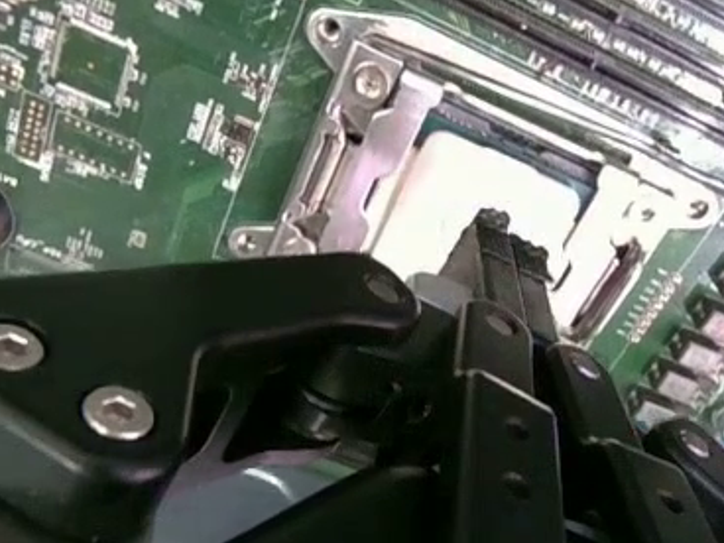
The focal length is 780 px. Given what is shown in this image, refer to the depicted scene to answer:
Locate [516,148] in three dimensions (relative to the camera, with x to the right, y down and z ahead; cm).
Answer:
(3.5, -2.7, 17.5)

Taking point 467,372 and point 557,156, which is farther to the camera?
point 557,156

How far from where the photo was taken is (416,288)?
5.05 inches

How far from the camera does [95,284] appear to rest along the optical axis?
3.45 inches

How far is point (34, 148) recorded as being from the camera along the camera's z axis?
7.60 inches

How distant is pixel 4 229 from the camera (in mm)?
201

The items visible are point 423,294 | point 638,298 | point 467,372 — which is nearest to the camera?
point 467,372

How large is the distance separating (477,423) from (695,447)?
1.79 inches

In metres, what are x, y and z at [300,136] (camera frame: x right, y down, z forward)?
(-0.014, -0.031, 0.184)

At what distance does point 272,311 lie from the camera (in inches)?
3.80

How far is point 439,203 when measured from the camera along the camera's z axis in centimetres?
17.8

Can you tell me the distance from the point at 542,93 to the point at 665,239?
1.90 inches

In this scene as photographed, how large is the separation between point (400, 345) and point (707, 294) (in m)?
0.114

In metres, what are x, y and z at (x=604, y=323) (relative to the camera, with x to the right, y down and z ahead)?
(0.060, 0.013, 0.189)

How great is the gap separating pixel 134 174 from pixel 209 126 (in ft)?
0.075

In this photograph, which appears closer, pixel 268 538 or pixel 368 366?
pixel 268 538

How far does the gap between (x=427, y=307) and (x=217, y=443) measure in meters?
0.041

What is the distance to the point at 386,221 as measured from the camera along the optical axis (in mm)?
182

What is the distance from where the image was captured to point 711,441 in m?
0.116

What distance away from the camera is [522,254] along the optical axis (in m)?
0.152

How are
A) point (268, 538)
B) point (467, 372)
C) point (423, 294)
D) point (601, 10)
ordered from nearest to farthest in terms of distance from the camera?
point (268, 538) → point (467, 372) → point (423, 294) → point (601, 10)

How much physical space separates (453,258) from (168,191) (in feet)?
0.252

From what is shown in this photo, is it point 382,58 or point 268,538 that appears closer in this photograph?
point 268,538
